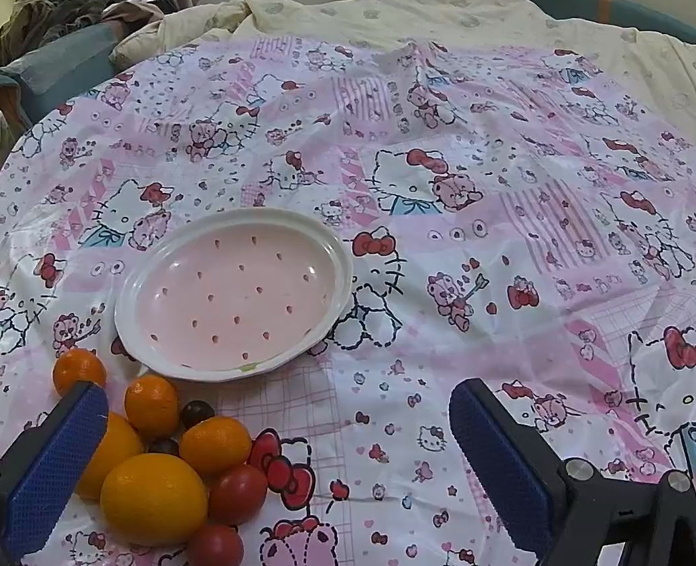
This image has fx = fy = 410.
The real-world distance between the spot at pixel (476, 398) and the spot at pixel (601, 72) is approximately 0.84 metres.
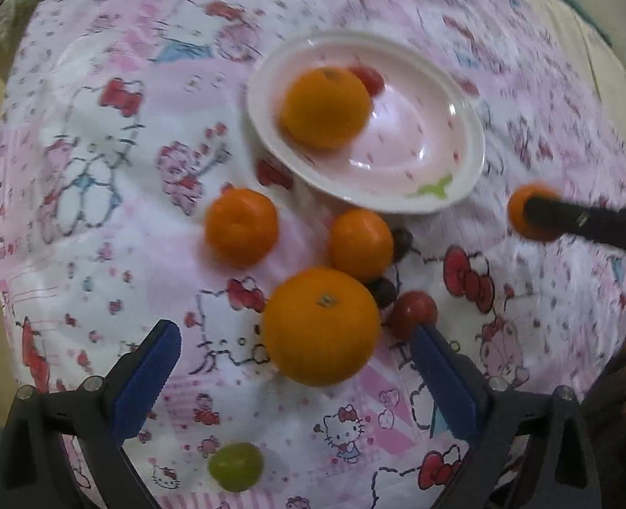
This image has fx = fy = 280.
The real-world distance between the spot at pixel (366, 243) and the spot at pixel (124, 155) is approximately 0.17 metres.
